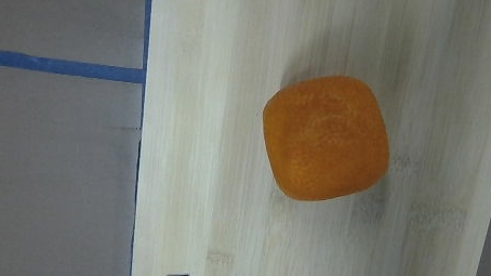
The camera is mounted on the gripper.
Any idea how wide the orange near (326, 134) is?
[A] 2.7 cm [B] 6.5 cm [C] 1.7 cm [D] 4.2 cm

B

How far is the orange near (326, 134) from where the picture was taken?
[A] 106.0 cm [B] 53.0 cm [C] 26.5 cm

C

